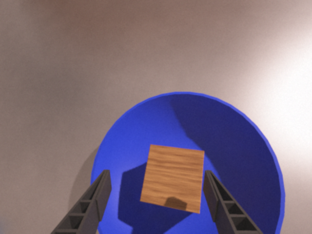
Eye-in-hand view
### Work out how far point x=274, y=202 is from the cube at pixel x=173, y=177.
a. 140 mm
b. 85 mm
b

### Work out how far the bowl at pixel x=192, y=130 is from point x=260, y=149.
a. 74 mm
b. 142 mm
a

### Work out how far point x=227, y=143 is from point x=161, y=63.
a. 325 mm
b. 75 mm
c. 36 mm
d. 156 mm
d

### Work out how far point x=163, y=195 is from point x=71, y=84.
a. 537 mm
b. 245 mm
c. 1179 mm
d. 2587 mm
b

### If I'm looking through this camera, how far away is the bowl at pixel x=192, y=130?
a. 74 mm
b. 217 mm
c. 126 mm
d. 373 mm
b

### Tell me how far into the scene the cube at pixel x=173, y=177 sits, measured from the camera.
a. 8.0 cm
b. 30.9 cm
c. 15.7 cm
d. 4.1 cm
c

